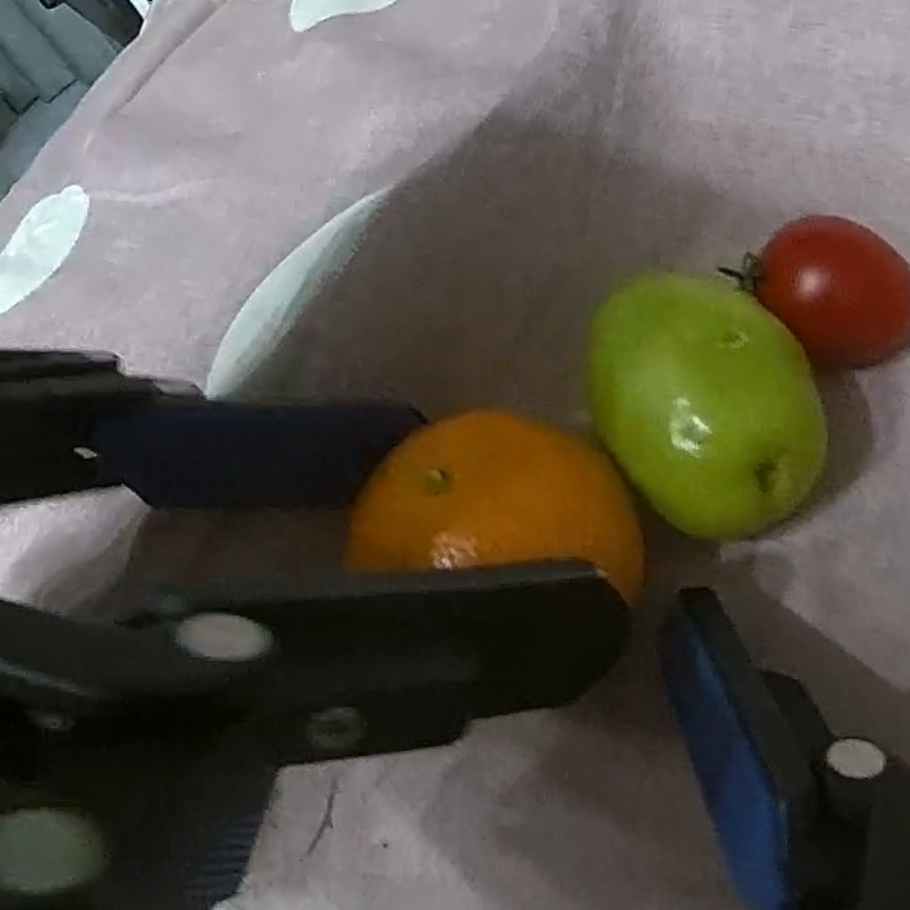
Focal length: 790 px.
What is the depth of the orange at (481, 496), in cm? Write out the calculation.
Real size: about 4.1 cm
Opposite edges: (368, 483), (638, 515)
Apparent size = sqrt((638 - 368)^2 + (515 - 483)^2) = 272 px
Distance from the camera = focal length * real size / apparent size = 790 * 4.1 / 272 = 11.9 cm
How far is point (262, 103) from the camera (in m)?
0.276
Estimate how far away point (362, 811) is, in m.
0.128
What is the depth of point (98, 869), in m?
0.035
